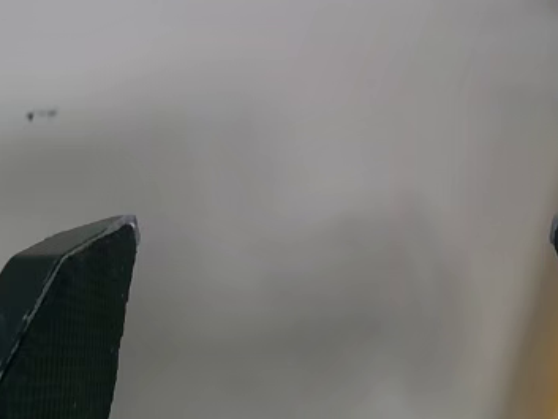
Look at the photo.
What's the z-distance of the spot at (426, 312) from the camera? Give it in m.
The camera is 0.153 m from the spot at (426, 312).
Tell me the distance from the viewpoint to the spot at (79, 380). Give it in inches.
Roughly 3.0 in from the viewpoint.
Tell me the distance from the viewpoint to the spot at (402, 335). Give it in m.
Approximately 0.150 m.
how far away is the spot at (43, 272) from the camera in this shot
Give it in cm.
Estimated at 7.3 cm.
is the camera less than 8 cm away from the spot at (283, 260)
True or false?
false
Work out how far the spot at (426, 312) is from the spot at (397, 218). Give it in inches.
About 1.0 in, straight-line.
